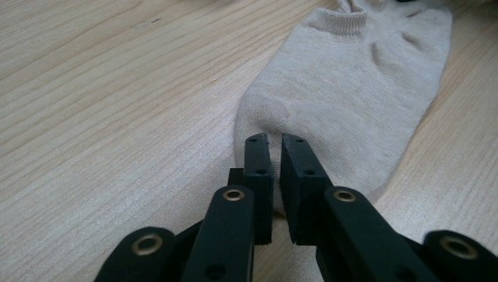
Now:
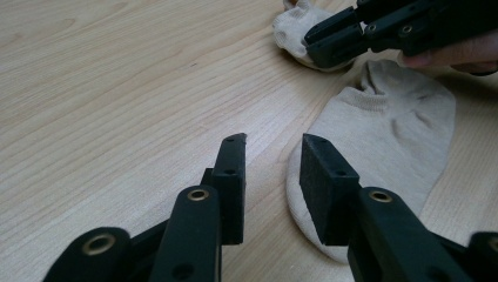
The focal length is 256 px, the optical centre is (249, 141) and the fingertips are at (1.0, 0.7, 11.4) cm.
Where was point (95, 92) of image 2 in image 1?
[23, 60]
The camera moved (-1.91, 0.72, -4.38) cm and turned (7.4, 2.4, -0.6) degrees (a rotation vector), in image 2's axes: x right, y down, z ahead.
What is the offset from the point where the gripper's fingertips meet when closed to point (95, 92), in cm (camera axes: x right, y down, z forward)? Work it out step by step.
Same point in image 1: (23, 60)
Lens distortion: small
Without the rotation = (23, 60) rotated by (-7.4, -2.4, 0.6) degrees = (12, 90)
Disparity in x = 12 − 95 = -83 px
Pixels from centre = 12 − 249 = -237 px
Depth = (focal length × move right − pixels from centre × move ahead) ÷ disparity = (256 × (-1.91) − (-237) × (-4.38)) ÷ (-83) = (-488.96 − 1038.06) ÷ (-83) = -1527.02 ÷ (-83) = 18.4 cm
Right of the camera = (x − centre x) × depth ÷ focal length = (95 − 249) × 18.4 ÷ 256 = -11.1 cm
Down from the camera = (y − centre y) × depth ÷ focal length = (92 − 141) × 18.4 ÷ 256 = -3.5 cm
From the fingertips = (right, down, depth) − fingertips = (-11.1, -3.5, 18.4) − (1.0, 0.7, 11.4) = (-12.1, -4.2, 7.0) cm
Would closing now pinch that exact spot? no
